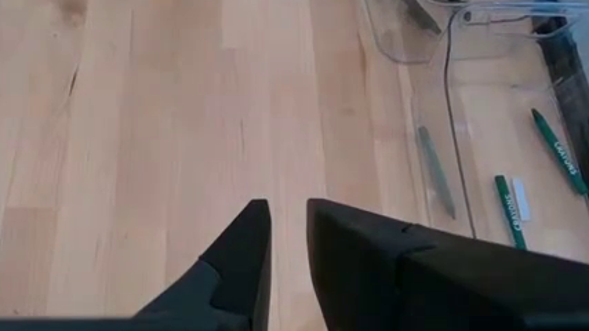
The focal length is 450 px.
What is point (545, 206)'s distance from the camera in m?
0.431

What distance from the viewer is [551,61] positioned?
484mm

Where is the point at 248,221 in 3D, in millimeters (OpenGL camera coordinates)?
(-9, -11, -91)

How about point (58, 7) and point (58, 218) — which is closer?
point (58, 218)

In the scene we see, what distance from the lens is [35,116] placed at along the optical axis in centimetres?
39.7

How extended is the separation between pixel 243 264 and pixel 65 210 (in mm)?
358

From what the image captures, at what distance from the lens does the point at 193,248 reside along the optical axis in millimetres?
378

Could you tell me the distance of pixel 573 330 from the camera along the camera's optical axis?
0.129 ft

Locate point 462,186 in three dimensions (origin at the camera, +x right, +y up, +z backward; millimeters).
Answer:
(152, -19, -428)

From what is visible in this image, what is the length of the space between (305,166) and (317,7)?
182 millimetres

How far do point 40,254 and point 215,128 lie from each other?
186 mm

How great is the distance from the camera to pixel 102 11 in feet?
1.458

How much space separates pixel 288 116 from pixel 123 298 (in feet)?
0.714

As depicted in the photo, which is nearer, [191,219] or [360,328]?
[360,328]

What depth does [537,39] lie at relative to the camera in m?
0.494

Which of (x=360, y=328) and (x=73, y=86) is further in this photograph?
(x=73, y=86)

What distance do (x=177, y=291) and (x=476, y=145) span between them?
42.8cm

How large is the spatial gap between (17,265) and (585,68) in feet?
1.840

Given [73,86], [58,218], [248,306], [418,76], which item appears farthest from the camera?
[418,76]

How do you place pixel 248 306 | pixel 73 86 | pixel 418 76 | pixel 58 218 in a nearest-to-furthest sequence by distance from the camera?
pixel 248 306 → pixel 58 218 → pixel 73 86 → pixel 418 76

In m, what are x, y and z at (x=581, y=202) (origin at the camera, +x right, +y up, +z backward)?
(0.260, -0.033, -0.437)

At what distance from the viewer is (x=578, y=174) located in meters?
0.441

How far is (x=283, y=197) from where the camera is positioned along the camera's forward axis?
1.321 feet
